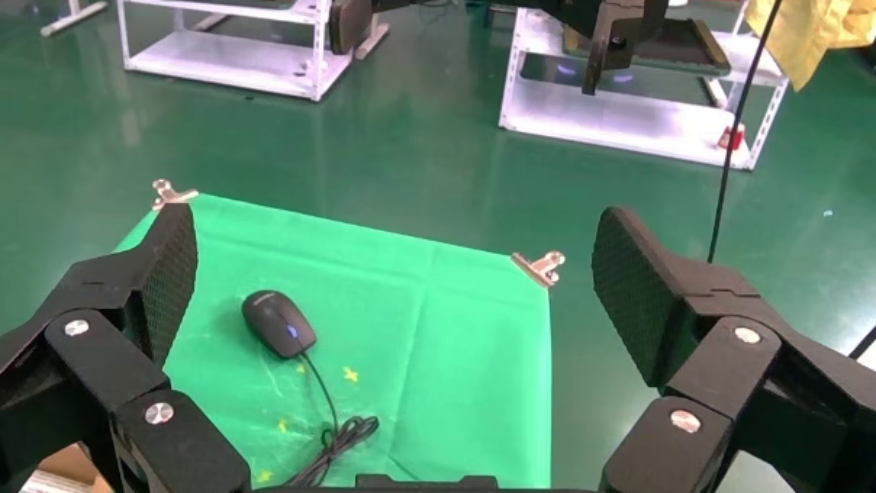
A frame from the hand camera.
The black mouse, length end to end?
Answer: 0.099 meters.
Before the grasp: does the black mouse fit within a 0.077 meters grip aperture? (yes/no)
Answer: Yes.
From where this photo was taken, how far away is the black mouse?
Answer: 0.754 meters.
